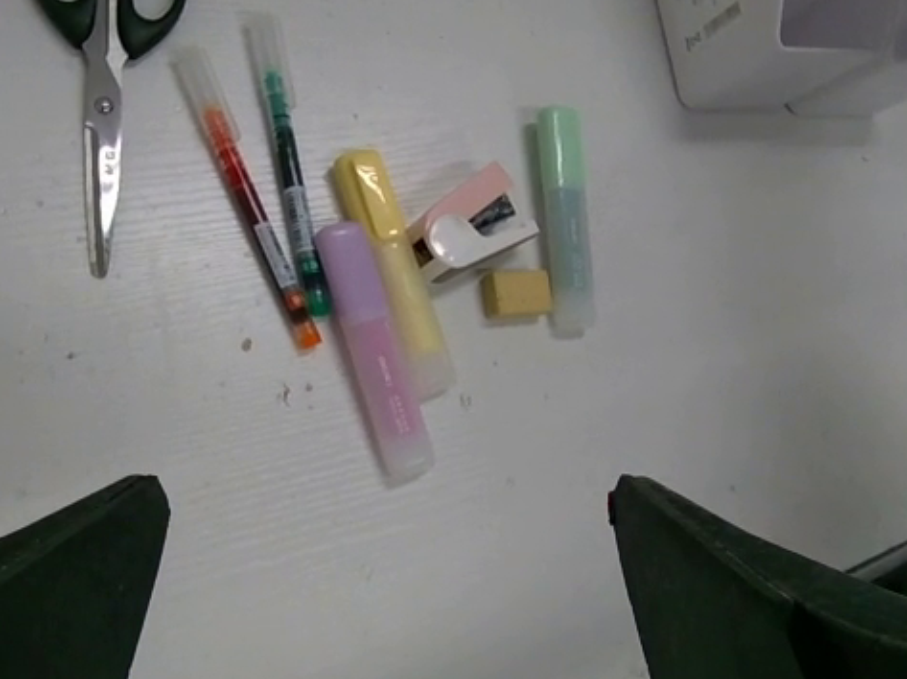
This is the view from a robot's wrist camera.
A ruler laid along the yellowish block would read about 3.6 cm.
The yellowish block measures 2.3 cm across.
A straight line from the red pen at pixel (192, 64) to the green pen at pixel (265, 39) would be 3.8 cm long.
